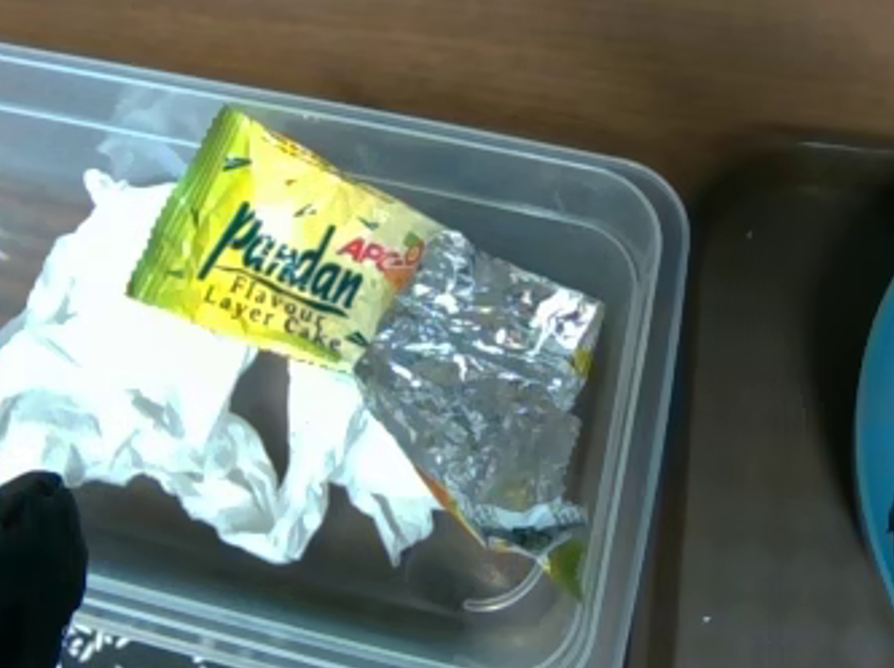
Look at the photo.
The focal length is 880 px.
I'm curious how wide the yellow-green snack packet is.
63mm
Looking at this photo, what's the depth of the yellow-green snack packet?
241mm
